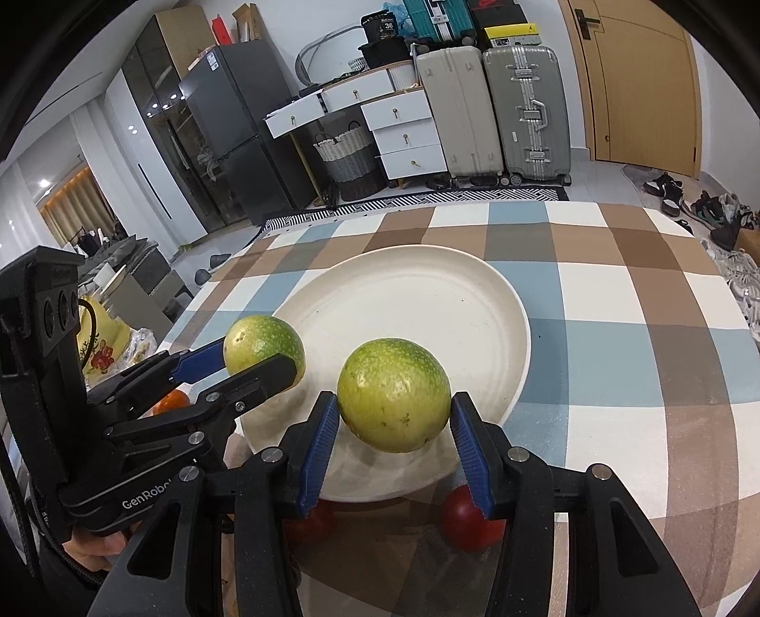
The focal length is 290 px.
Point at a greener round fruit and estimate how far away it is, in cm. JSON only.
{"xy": [394, 394], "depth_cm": 10.9}
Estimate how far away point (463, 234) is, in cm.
30.7
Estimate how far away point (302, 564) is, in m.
0.13
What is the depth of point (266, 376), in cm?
12.7
